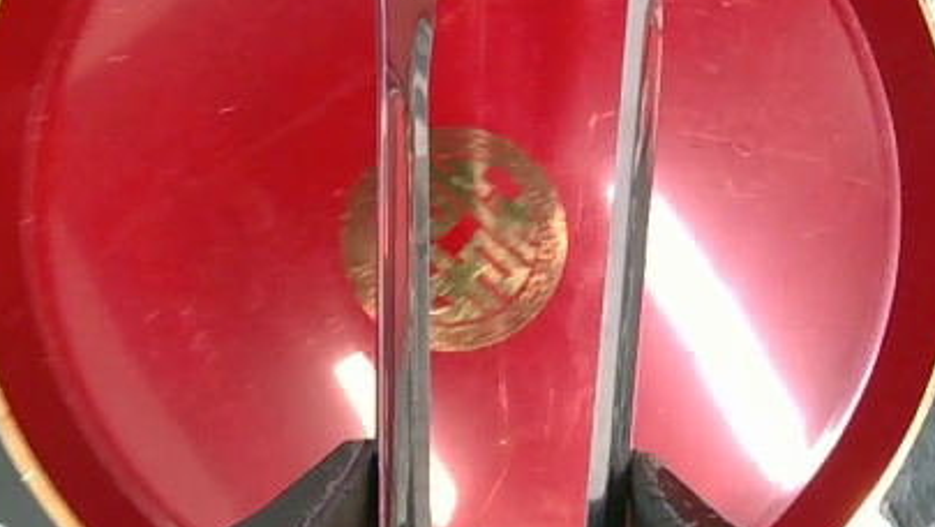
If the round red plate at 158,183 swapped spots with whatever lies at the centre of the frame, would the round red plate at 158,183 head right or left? right
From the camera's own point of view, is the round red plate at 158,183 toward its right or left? left
